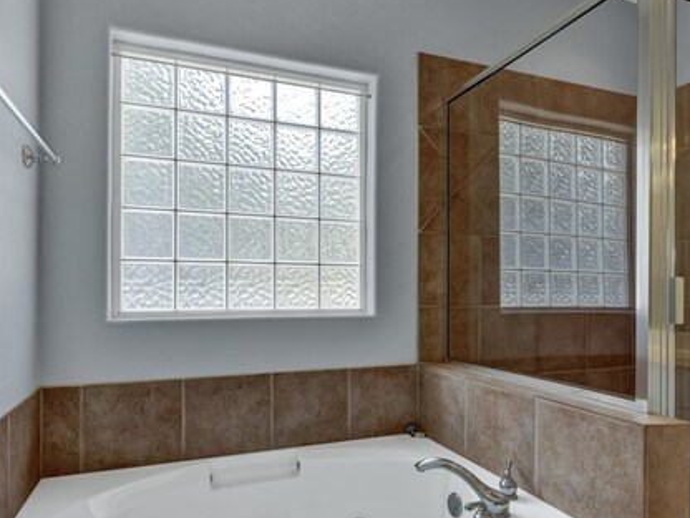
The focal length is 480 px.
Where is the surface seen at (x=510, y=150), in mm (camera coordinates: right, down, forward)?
(654, -426, 1968)

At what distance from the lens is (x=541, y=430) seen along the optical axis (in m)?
1.39

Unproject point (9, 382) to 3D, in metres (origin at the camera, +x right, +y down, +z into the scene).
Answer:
(-0.87, 0.32, 1.20)

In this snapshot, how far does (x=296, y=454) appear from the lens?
1703 mm

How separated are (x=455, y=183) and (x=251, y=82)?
949 mm

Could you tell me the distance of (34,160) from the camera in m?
1.44

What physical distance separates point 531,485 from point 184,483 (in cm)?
109

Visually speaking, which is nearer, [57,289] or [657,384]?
[657,384]

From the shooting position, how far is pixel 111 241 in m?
1.66

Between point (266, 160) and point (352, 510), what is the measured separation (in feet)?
4.45

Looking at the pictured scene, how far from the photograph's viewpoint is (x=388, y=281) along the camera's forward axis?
2027mm

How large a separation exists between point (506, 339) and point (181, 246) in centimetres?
131

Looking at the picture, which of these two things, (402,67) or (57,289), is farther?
(402,67)

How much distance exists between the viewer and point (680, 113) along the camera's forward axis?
4.57 ft

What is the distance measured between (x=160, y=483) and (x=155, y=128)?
4.03 ft

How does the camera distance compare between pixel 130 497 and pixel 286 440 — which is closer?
pixel 130 497

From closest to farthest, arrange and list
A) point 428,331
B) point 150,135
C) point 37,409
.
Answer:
1. point 37,409
2. point 150,135
3. point 428,331

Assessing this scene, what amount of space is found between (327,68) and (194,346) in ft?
3.95

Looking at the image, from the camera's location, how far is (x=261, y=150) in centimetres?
191

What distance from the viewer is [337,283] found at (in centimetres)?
201

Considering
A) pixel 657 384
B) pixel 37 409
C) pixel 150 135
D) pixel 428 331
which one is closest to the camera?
pixel 657 384

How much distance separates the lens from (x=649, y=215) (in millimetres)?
1316

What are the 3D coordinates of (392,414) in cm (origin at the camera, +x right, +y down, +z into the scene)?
(20, 65, 198)
